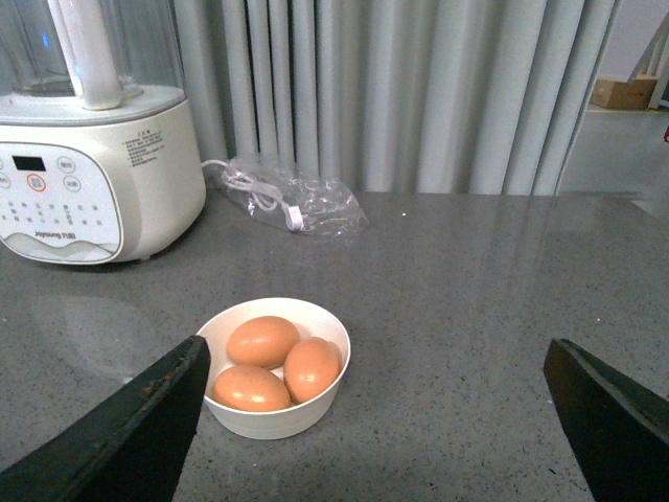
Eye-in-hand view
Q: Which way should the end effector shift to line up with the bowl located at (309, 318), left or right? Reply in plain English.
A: In the photo, the bowl is found to the left of the gripper.
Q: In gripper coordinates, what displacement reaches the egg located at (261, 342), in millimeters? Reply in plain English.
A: The TCP reaches the egg located at (261, 342) after a tool-frame translation of 65 millimeters to the left, 150 millimeters down and 169 millimeters forward.
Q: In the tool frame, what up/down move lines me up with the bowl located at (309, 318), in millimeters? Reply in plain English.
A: The TCP, moving up or down in the gripper frame to center on the bowl located at (309, 318), needs to go 151 millimeters down.
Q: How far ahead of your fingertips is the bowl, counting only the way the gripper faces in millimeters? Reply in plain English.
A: The axial distance from the jaws to the bowl is 202 millimeters.
